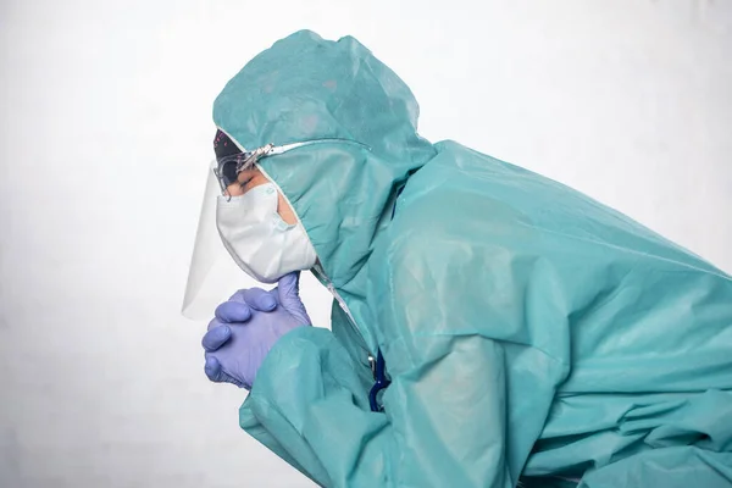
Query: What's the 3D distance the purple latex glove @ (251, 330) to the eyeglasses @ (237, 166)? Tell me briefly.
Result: The actual distance between the purple latex glove @ (251, 330) and the eyeglasses @ (237, 166) is close to 0.20m.
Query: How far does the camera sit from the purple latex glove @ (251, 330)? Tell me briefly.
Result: The estimated depth of the purple latex glove @ (251, 330) from the camera is 1.53m.
